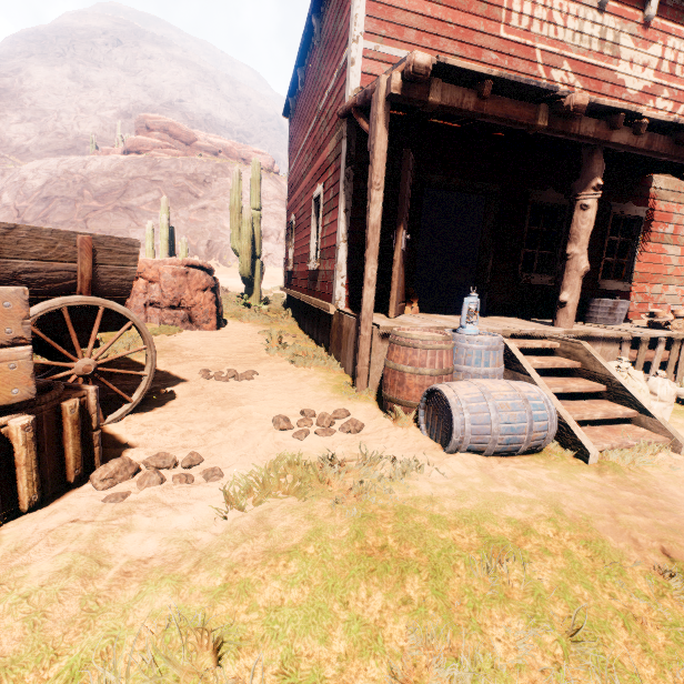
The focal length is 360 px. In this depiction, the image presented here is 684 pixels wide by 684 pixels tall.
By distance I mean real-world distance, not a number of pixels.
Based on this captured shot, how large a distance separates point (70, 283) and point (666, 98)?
34.6 ft

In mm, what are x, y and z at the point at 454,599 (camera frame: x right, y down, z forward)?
(490, 1118, 1549)

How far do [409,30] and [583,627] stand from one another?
7.31 m

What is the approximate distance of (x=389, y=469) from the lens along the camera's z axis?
101 inches

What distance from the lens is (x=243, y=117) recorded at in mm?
77811

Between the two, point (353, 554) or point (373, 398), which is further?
point (373, 398)

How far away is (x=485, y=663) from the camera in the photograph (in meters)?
1.31

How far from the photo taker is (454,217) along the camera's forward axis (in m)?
14.9

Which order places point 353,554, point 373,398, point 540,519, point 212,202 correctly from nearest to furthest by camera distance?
1. point 353,554
2. point 540,519
3. point 373,398
4. point 212,202

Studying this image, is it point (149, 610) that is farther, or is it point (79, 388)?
point (79, 388)

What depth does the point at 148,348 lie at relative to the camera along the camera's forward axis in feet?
10.7

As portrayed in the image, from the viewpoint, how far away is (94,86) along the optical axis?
6707 cm

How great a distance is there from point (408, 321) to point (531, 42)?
5.60m

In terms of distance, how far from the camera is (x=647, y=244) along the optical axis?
7.66 metres

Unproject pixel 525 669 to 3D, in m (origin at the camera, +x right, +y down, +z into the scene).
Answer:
(0.68, 1.21, 1.32)

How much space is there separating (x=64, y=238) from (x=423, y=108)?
3687 millimetres

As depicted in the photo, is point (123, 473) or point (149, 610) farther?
point (123, 473)

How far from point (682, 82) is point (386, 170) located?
6.58 m

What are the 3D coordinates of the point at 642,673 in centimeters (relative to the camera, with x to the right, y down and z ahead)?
(117, 130, 140)

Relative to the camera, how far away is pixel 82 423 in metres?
2.22

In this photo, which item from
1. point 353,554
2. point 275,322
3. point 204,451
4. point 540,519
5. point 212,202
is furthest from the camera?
point 212,202

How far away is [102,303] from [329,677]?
2.93m

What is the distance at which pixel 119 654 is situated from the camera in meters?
1.22
